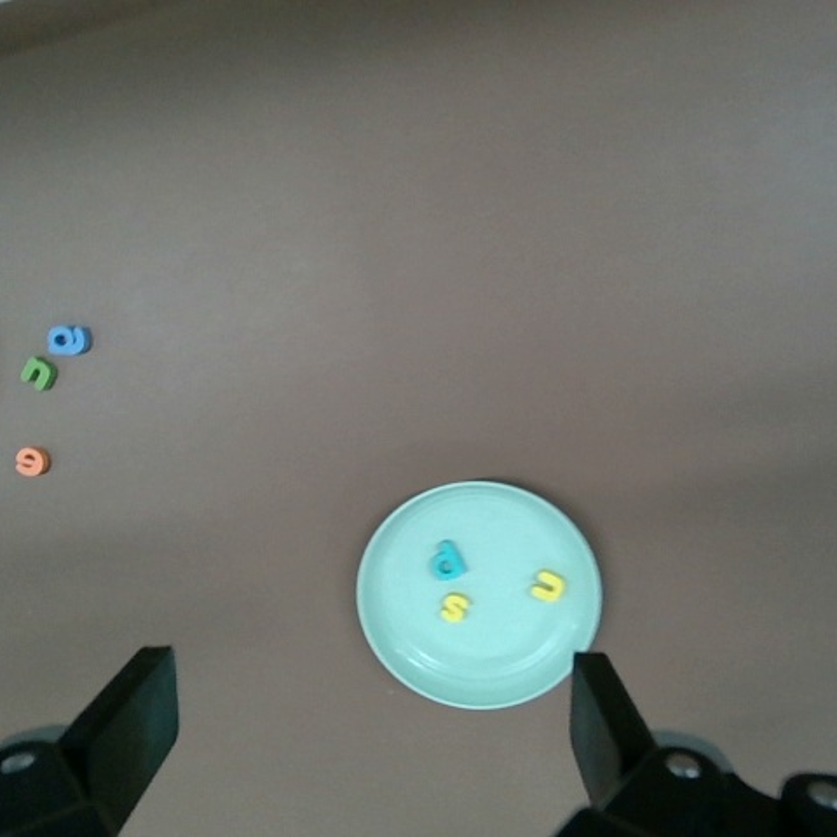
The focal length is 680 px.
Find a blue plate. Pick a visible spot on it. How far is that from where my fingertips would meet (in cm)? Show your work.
Where the fingertips would meet: at (380, 666), depth ≈ 16.4 cm
Blue plate: at (480, 588), depth ≈ 57.4 cm
Ahead = object depth - fingertip depth = 57.4 - 16.4 = 41.0 cm
Right of the fingertips ≈ 5.8 cm
Down from the fingertips ≈ 8.2 cm
Distance = √(ahead² + right² + down²) = √(41.0² + 5.8² + 8.2²) = 42.2 cm
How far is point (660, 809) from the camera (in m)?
0.10
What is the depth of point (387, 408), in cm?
56.5
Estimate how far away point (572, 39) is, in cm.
50.7
